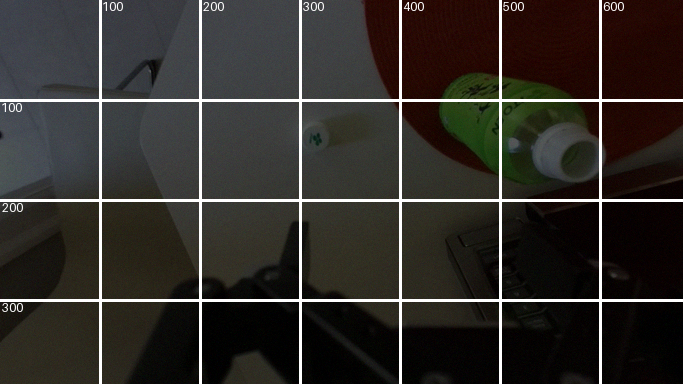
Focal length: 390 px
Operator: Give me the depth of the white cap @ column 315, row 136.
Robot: 15.9 in
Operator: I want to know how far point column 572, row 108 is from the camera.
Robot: 9.3 in
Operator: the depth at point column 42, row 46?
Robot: 43.6 in
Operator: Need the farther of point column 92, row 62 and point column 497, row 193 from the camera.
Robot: Point column 92, row 62
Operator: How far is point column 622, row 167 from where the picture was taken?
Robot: 16.6 in
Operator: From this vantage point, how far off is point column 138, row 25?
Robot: 42.7 in
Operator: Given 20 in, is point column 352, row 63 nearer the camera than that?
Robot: Yes
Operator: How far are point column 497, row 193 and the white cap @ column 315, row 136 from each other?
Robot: 8.2 in
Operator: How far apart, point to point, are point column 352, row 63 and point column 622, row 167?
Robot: 12.2 in
